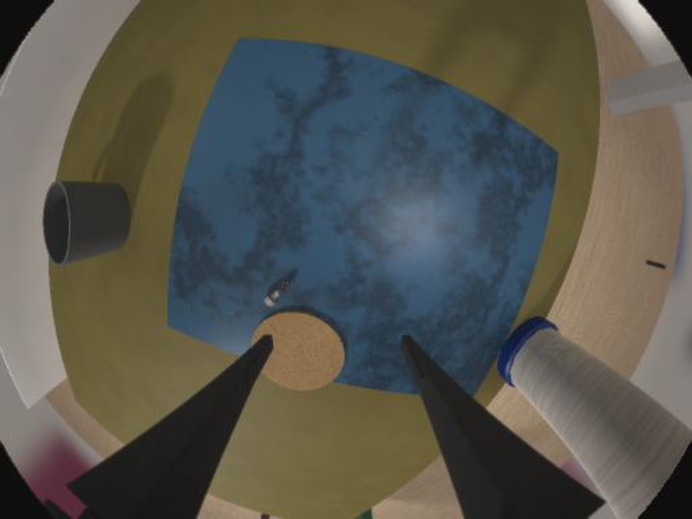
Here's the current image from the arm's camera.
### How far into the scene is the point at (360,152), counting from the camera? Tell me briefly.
The camera is 180 millimetres from the point at (360,152).

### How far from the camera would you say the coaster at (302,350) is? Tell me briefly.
I'd say 207 millimetres.

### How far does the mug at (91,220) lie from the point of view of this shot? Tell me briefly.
127 millimetres.

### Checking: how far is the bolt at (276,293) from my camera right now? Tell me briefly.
I'd estimate 191 millimetres.

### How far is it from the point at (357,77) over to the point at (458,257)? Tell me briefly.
Looks like 181 millimetres.

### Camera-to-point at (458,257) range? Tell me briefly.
Roughly 199 millimetres.

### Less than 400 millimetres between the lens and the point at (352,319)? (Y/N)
Y

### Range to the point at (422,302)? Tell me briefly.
Around 206 millimetres.

